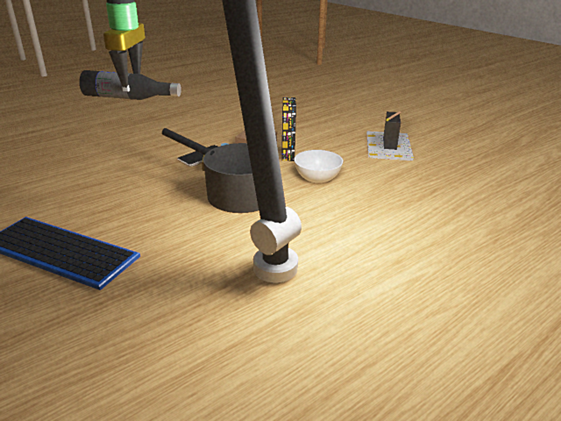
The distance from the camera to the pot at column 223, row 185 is 1.2 m.
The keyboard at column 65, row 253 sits 1.1 m from the camera.
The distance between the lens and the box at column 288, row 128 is 1.5 m.
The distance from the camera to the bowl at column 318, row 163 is 1.5 m.
